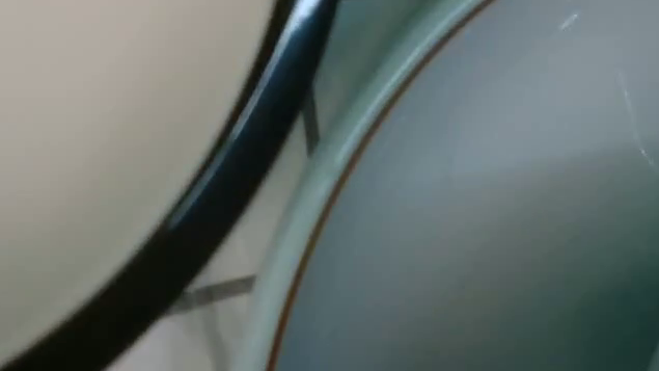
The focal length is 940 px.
[INFO] point (x=164, y=202) depth value: 6.3 cm.
[INFO] point (x=277, y=35) camera distance: 6.7 cm.
[INFO] nearer to lens (point (x=218, y=263) / point (x=87, y=276)): Point (x=87, y=276).
[INFO] point (x=369, y=56) depth (from camera): 12.8 cm.
[INFO] estimated depth of point (x=145, y=349): 11.4 cm.
[INFO] straight-line distance point (x=145, y=349) to point (x=164, y=202): 5.5 cm.
[INFO] range to point (x=186, y=160): 6.6 cm.
